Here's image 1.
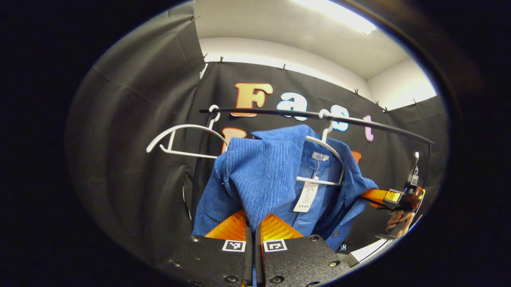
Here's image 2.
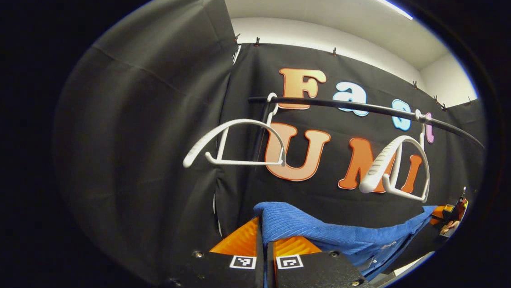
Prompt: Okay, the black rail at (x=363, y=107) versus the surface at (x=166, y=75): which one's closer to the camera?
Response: The black rail at (x=363, y=107).

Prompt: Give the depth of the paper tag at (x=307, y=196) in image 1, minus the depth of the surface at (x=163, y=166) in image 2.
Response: -8.0 inches.

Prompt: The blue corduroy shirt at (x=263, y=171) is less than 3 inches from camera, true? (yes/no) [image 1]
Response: No.

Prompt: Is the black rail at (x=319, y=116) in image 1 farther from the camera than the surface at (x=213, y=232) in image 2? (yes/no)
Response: No.

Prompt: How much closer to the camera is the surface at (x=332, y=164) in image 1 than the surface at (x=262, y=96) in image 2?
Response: 20.9 inches.

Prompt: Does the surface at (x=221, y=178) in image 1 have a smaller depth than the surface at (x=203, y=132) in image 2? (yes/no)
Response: Yes.

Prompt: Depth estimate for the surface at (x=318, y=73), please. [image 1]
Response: Approx. 38.9 inches.

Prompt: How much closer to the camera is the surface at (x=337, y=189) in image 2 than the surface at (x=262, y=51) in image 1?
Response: 13.9 inches.

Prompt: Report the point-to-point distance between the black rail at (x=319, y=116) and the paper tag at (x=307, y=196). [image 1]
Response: Approx. 8.7 inches.

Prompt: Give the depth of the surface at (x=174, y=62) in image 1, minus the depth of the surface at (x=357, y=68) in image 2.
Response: -9.9 inches.

